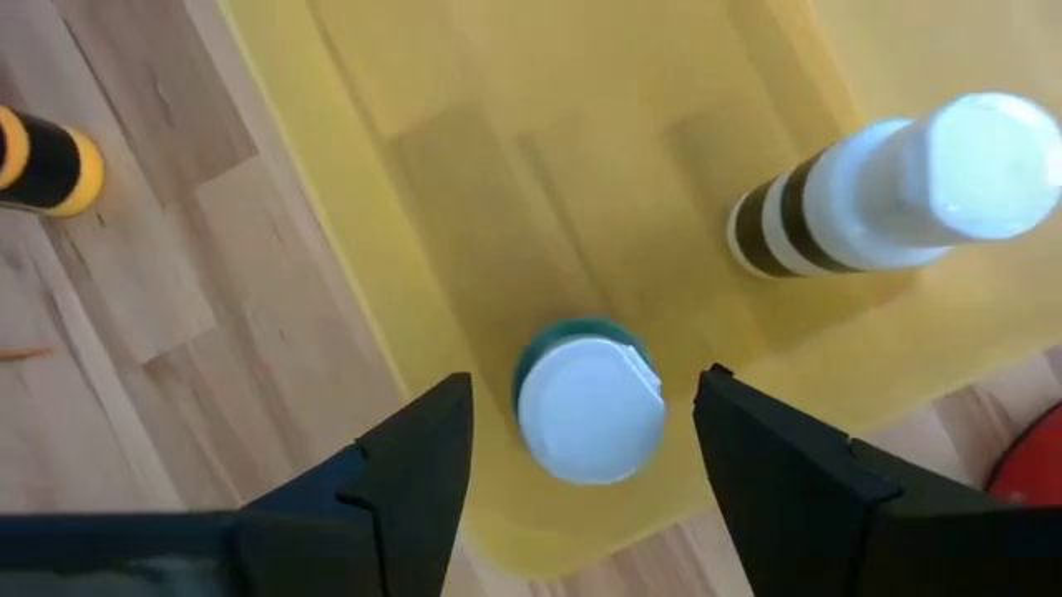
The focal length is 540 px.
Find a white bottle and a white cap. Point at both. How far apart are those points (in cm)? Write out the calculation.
White bottle: pixel (941, 181), depth ≈ 9.6 cm
White cap: pixel (591, 412), depth ≈ 9.7 cm
Gap in the image plane ≈ 7.6 cm
Depth gap = 9.7 - 9.6 = 0.1 cm
Distance = sqrt(gap in the image plane^2 + depth gap^2) = sqrt(7.6^2 + 0.1^2) = 7.6 cm
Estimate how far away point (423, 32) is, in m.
0.201
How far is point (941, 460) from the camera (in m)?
0.195
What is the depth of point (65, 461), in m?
0.203
